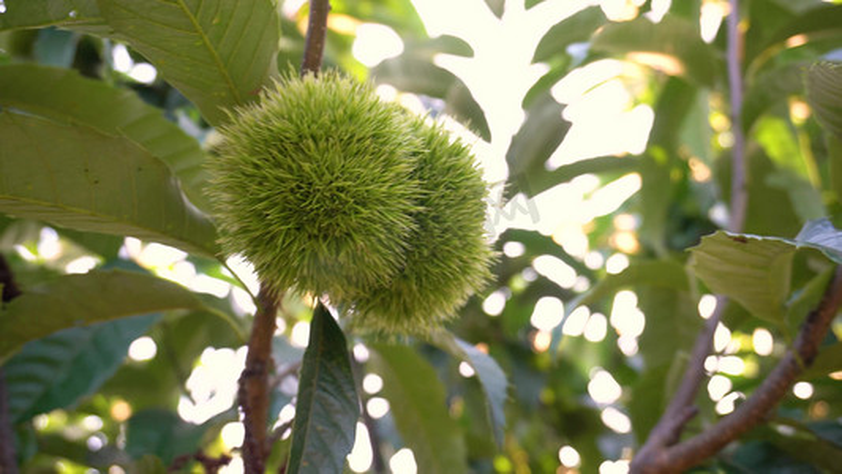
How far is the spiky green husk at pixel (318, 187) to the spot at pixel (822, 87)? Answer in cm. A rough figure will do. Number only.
16
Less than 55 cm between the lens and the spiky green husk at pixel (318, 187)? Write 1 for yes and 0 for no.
1
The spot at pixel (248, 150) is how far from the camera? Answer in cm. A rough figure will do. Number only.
32
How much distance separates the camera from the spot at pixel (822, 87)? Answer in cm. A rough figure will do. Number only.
34
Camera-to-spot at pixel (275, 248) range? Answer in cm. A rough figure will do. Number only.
32
